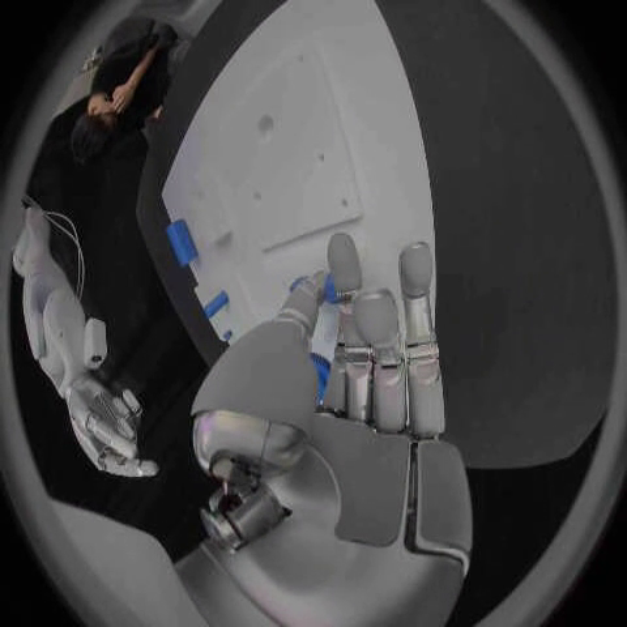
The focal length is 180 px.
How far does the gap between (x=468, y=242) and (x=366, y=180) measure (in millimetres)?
82

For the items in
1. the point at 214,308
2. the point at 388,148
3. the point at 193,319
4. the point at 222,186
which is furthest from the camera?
the point at 193,319

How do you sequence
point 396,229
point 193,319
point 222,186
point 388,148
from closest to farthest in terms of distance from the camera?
point 388,148 → point 396,229 → point 222,186 → point 193,319

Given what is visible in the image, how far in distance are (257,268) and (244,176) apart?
81mm

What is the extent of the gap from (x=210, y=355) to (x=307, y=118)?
581 mm

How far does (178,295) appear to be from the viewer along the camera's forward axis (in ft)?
1.406

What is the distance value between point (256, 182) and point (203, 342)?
0.501 metres

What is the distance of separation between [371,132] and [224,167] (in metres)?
0.144

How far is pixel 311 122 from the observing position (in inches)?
3.74

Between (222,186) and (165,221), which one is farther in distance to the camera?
(165,221)

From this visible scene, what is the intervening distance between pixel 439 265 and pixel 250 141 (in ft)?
0.577

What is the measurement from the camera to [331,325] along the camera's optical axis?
18.1cm

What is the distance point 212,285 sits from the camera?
26.1 centimetres

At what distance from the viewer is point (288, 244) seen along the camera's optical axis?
0.523ft

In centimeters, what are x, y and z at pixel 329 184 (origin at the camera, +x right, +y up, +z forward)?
(1.0, 7.4, 11.3)

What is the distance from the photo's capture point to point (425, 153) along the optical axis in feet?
0.270

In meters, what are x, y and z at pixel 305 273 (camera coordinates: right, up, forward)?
(-0.010, 0.031, 0.165)

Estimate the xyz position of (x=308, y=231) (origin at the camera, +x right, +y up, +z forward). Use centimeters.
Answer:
(-0.6, 5.4, 13.9)

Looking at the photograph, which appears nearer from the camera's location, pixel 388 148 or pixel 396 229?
pixel 388 148

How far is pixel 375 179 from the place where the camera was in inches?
4.10

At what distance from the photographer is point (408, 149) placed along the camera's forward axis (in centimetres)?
8.5

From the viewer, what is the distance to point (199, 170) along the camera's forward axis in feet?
0.529
